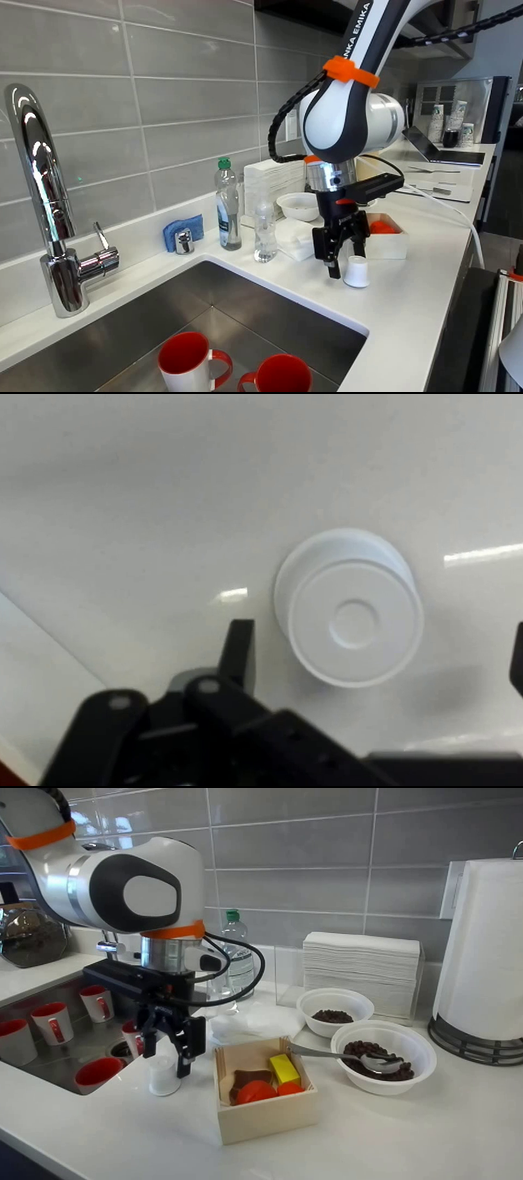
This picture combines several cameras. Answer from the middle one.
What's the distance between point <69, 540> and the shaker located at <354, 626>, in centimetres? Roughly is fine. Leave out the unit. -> 11
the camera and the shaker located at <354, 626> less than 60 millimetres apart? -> no
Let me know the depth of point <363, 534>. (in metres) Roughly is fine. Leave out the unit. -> 0.18
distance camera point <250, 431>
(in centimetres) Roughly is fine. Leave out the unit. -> 18
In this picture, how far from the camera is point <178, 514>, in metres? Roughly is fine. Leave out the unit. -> 0.19
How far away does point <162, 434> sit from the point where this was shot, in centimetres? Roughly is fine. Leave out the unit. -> 18
